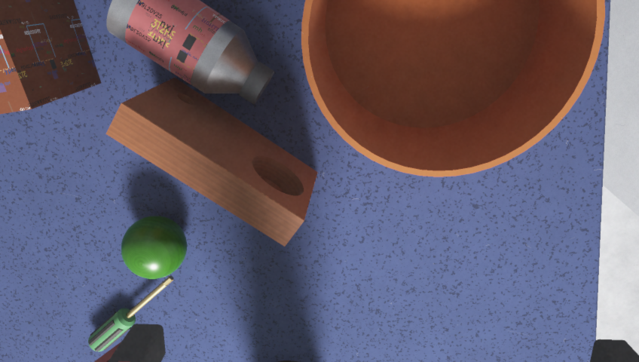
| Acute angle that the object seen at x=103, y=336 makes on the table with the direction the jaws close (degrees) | 44 deg |
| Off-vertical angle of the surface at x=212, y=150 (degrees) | 0 deg |
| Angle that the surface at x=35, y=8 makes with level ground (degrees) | 90 deg |
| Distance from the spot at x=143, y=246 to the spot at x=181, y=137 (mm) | 130 millimetres |
